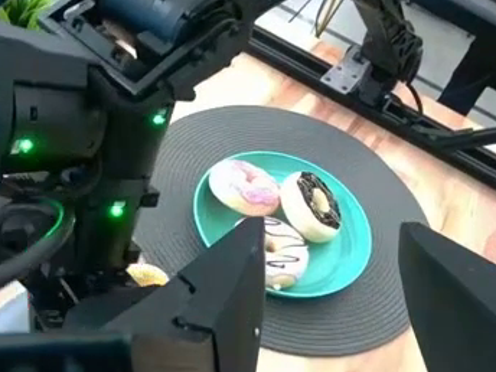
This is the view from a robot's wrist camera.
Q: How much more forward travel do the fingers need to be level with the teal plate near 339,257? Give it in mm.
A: 346mm.
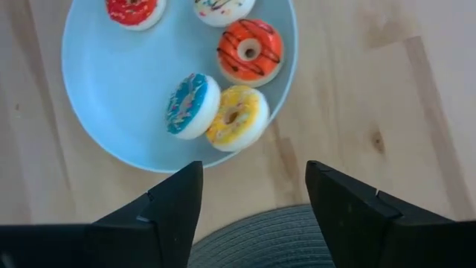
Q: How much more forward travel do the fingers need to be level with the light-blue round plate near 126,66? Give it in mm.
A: 114mm.
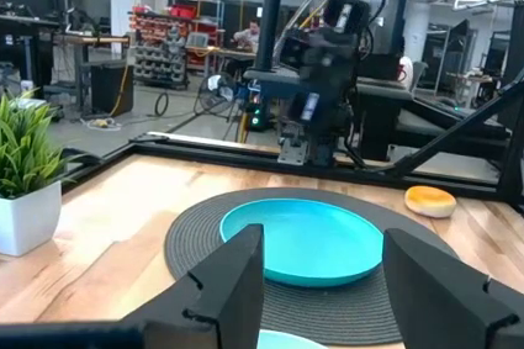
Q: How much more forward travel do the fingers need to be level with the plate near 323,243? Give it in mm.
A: 286mm.
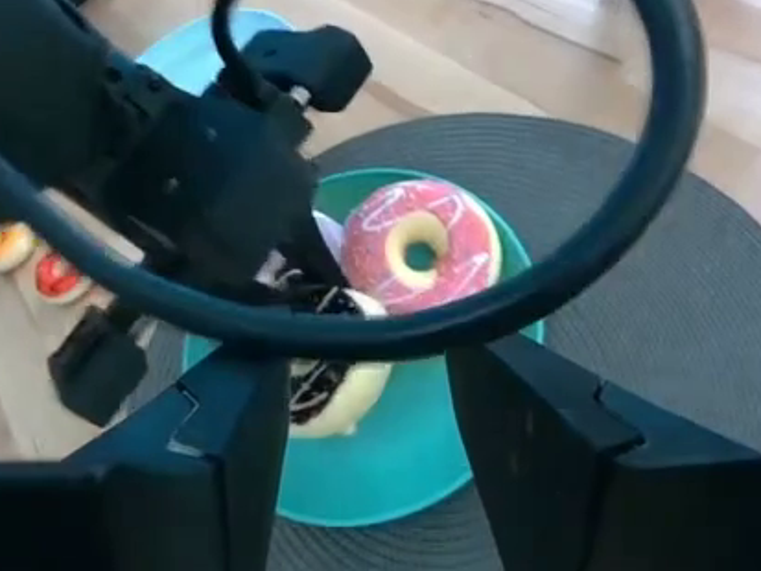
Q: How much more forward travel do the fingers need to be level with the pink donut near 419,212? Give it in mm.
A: 204mm.
